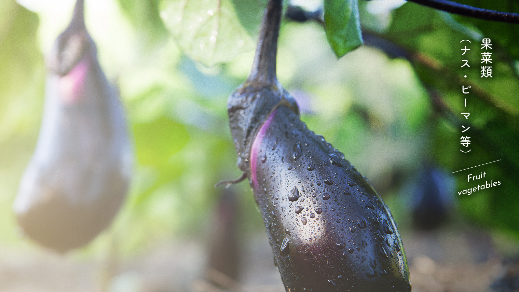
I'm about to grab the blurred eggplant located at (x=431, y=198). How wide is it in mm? 61
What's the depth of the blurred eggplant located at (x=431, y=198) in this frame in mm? 686
